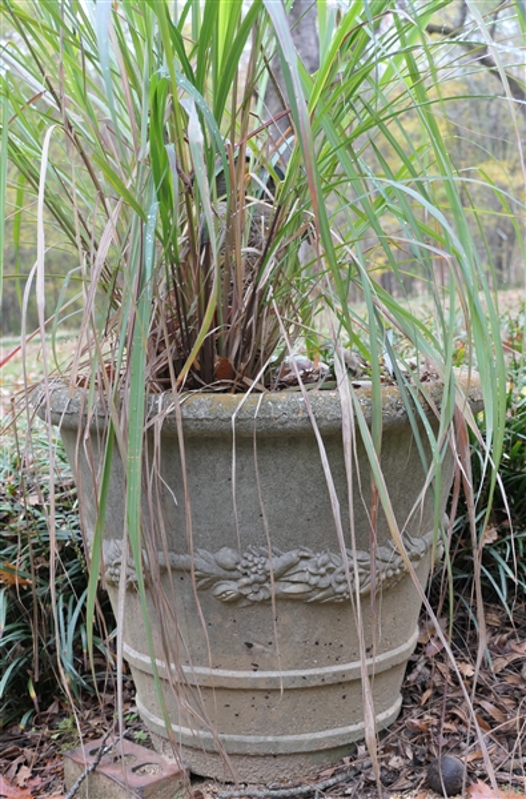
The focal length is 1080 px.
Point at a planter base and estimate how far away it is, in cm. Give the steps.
Location: (266, 707)
Edge pixels: (149, 729), (400, 702)
Apparent span = √((400 − 149)² + (729 − 702)²) = 252 px
True span ≈ 38.8 cm
Depth = focal length × true span ÷ apparent span = 1080 × 38.8 ÷ 252 = 166.3 cm
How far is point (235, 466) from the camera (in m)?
1.529
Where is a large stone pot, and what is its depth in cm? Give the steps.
Location: (252, 594)
Edge pixels: (244, 398), (288, 774)
Apparent span = √((288 − 244)² + (774 − 398)²) = 379 px
True span ≈ 56.6 cm
Depth = focal length × true span ÷ apparent span = 1080 × 56.6 ÷ 379 = 161.3 cm
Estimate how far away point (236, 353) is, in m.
1.642
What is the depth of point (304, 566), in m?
1.592
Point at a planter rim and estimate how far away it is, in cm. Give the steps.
Location: (253, 409)
Edge pixels: (37, 413), (481, 401)
Apparent span = √((481 − 37)² + (413 − 401)²) = 444 px
True span ≈ 61.9 cm
Depth = focal length × true span ÷ apparent span = 1080 × 61.9 ÷ 444 = 150.6 cm
